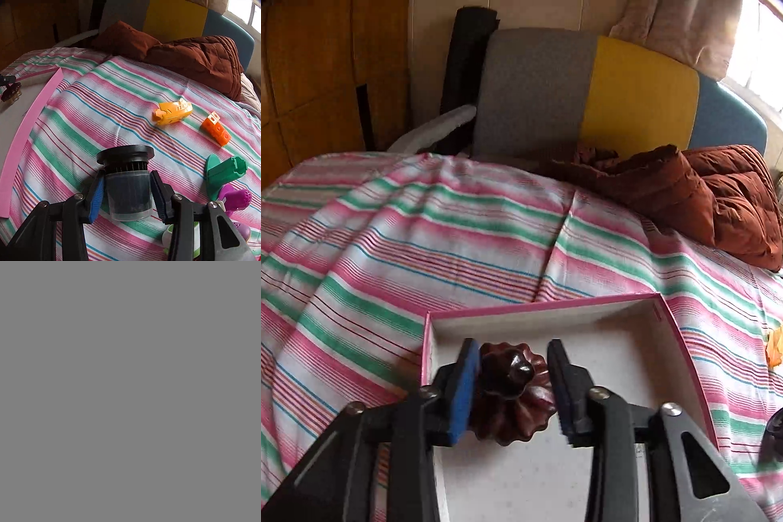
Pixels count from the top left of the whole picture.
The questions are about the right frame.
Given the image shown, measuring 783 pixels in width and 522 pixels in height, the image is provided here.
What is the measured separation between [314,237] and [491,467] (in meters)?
0.331

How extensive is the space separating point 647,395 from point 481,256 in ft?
0.635

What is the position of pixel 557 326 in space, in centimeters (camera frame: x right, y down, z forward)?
(2.8, 5.0, 18.5)

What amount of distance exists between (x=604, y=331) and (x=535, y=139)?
77.1 cm

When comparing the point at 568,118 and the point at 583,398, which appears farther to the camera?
the point at 568,118

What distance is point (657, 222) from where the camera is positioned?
31.6 centimetres

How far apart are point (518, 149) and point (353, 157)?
22.39 inches

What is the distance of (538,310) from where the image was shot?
0.172m

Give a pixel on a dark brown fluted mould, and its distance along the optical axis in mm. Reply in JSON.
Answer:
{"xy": [510, 395], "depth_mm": 98}

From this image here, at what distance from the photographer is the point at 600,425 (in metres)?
0.059

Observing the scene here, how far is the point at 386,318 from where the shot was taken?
184mm

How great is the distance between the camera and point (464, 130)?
2.701 ft

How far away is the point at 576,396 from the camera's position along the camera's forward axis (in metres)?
0.073

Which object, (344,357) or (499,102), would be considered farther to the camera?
(499,102)

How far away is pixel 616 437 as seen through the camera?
51mm

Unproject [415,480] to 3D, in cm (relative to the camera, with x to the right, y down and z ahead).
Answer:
(-2.4, 4.9, 3.5)

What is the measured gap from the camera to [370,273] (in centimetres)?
21.5

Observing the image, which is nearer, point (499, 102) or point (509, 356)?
point (509, 356)
